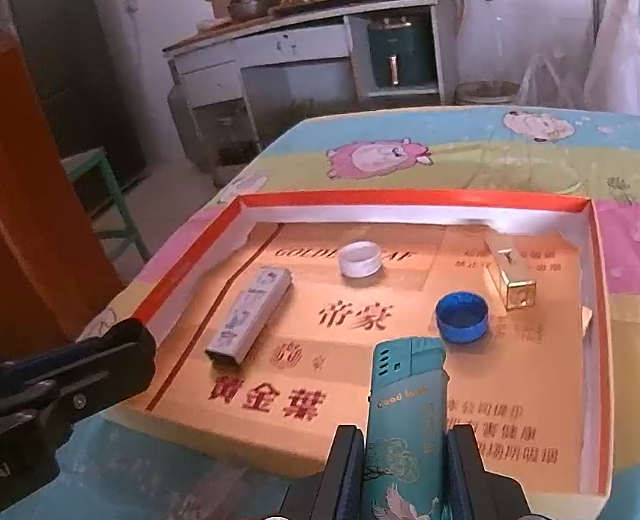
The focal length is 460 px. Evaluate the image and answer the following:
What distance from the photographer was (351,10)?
150.4 cm

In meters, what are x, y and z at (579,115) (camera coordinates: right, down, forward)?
(0.322, -0.197, 0.508)

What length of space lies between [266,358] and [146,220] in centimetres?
215.3

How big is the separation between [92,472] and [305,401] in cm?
14.7

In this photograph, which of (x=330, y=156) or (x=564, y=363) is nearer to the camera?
(x=564, y=363)

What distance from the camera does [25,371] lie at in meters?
0.155

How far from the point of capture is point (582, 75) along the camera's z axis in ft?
4.964

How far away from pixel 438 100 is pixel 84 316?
63.29 inches

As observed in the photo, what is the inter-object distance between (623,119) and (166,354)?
58.2 centimetres

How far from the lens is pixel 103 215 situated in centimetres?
243.8

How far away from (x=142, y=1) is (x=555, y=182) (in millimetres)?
2777

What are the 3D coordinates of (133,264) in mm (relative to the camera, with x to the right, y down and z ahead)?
(-774, 2, 1809)

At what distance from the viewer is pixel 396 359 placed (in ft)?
0.438

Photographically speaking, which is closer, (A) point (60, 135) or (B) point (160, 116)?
(A) point (60, 135)

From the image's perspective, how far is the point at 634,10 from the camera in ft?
3.119

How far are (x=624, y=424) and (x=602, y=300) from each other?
0.068 m

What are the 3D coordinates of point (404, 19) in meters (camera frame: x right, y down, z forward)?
(0.277, -0.929, 1.579)

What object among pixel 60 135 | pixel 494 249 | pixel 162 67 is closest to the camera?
pixel 494 249

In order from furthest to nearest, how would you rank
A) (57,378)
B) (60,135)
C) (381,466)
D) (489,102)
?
1. (60,135)
2. (489,102)
3. (57,378)
4. (381,466)

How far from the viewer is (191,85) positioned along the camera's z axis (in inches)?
77.69

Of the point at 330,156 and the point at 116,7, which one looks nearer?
the point at 330,156

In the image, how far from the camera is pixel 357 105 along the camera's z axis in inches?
75.72

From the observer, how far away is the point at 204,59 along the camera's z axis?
186.1 cm
